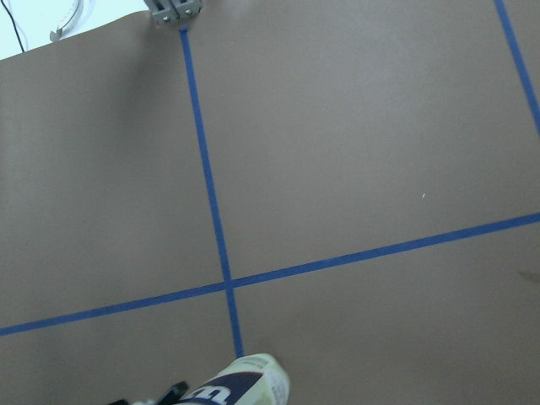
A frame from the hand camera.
Of the point at (304, 337) and the point at (158, 124), nearest the camera position is the point at (304, 337).
The distance between the lens and the point at (166, 164) is 20.3 inches.
Looking through the camera, the point at (146, 301) is about 19.3 inches away.
From where the picture was taken, the point at (187, 185) is about 19.9 inches away.
The point at (413, 283) has a depth from the camera of 17.4 inches.
